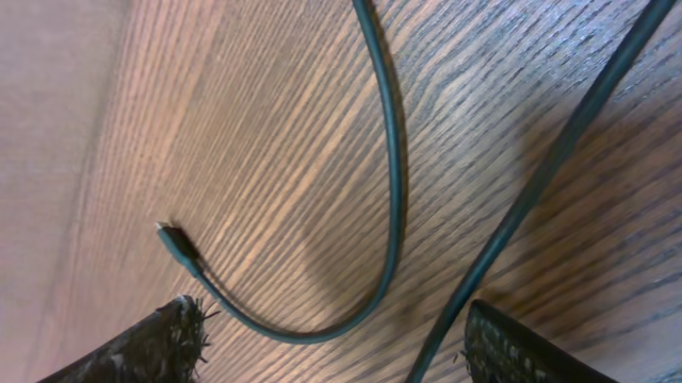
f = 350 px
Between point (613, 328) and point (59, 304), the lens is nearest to point (613, 328).
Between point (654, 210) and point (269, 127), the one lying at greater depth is point (269, 127).
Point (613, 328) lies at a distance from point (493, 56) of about 8.1 cm.
